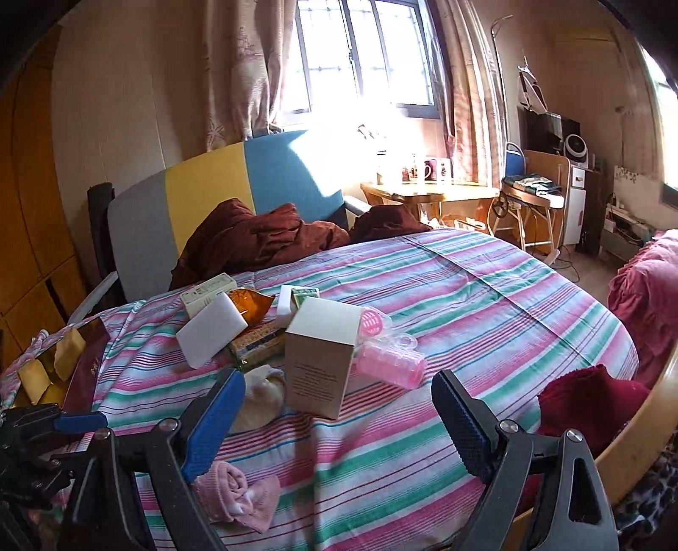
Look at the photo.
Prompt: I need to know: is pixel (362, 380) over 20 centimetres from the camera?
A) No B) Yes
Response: B

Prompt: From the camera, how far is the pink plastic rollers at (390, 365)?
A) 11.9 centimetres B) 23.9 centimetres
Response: B

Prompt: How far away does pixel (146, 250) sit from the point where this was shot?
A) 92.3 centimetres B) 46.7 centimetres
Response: A

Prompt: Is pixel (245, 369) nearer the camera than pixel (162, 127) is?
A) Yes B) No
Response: A

